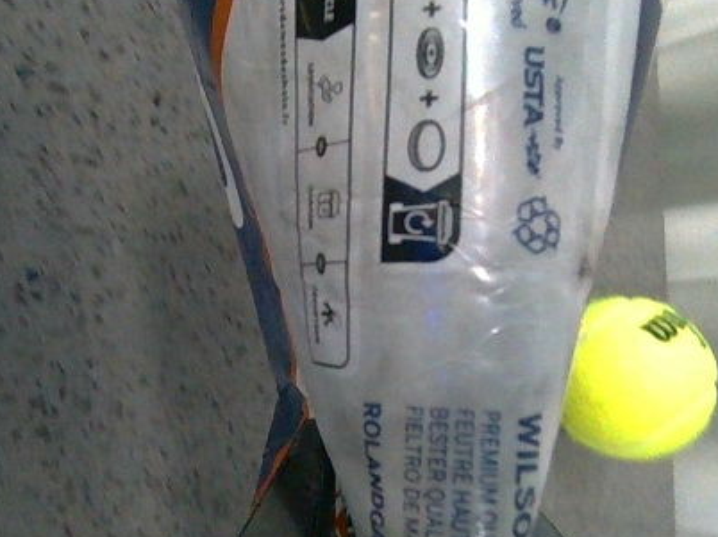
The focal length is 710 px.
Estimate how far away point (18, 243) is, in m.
0.146
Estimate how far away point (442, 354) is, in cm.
6.2
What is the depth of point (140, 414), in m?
0.165
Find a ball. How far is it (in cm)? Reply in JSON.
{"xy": [643, 373], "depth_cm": 26.9}
